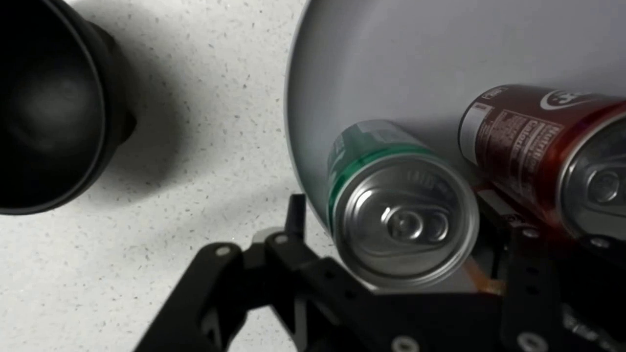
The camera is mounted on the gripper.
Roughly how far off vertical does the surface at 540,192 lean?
5 degrees

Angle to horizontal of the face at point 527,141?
90 degrees

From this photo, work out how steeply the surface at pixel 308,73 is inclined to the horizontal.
28 degrees

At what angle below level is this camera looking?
73 degrees

